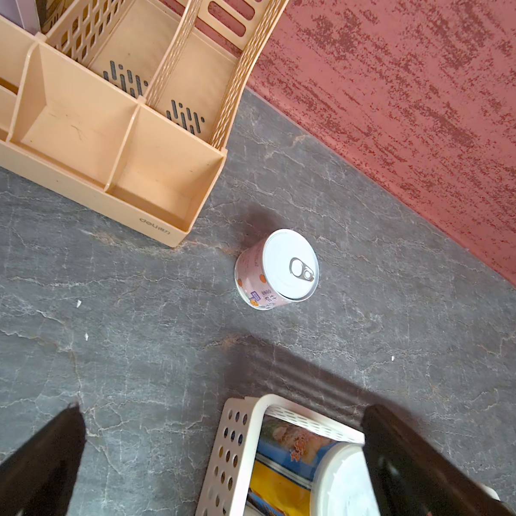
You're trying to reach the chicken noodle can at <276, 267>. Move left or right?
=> For alignment with the chicken noodle can at <276, 267>, the direction of travel is right.
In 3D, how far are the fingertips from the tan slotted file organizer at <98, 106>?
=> The tan slotted file organizer sits 0.254 m from the gripper's fingertips.
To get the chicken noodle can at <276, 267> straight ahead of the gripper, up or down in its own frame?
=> In the tool frame, the vertical direction toward the chicken noodle can at <276, 267> is down.
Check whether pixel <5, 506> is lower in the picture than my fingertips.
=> Yes.
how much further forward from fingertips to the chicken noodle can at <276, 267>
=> Ignoring sideways offset, the chicken noodle can at <276, 267> is ahead of the fingertips along the gripper's pointing direction by 0.202 m.
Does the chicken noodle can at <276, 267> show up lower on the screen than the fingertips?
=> No.
